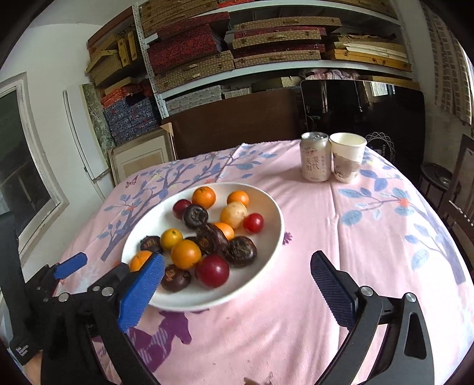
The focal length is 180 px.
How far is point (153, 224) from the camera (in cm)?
32.0
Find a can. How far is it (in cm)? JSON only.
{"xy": [315, 146], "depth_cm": 30.4}
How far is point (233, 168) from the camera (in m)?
0.467
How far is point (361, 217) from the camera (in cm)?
23.6
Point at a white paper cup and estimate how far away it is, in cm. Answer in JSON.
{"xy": [348, 146], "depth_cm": 26.5}
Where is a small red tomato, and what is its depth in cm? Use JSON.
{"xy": [252, 224], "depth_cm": 25.7}
